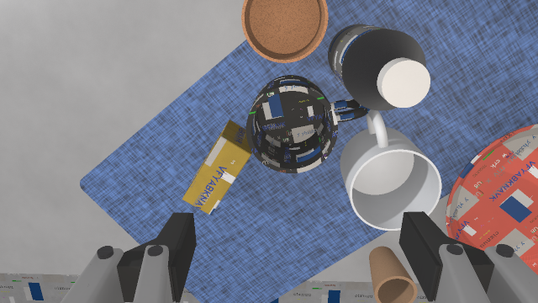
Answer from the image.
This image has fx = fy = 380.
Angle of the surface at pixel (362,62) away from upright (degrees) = 27°
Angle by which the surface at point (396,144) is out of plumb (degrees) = 0°
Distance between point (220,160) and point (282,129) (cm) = 8 centimetres
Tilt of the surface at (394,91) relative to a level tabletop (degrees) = 0°
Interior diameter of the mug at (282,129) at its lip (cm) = 8 centimetres
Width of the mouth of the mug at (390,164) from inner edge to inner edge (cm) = 8 centimetres
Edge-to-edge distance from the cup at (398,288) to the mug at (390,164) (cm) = 6 centimetres
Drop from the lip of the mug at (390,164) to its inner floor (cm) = 7 centimetres
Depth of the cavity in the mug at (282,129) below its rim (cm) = 7 centimetres
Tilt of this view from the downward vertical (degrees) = 21°
